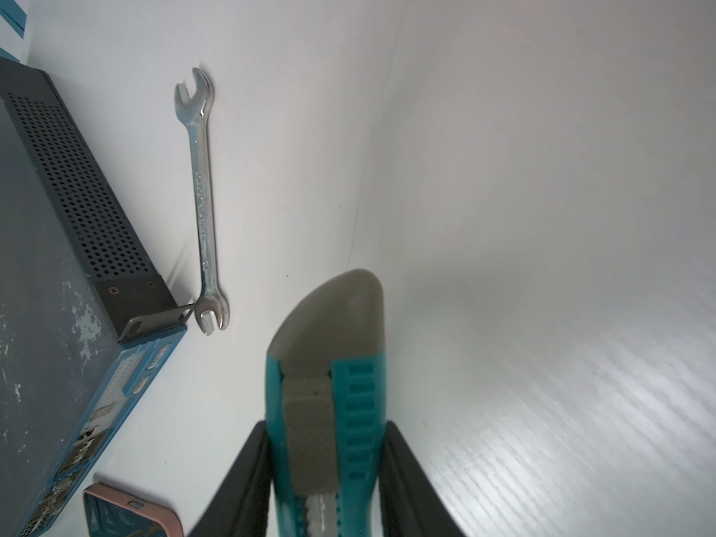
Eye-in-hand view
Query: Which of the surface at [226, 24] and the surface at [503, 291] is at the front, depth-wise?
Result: surface at [503, 291]
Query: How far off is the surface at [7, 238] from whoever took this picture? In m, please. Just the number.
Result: 0.219
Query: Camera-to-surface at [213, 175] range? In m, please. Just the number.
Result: 0.176
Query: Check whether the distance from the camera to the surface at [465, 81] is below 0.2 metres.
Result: yes
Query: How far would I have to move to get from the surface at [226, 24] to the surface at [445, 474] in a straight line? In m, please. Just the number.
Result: 0.240
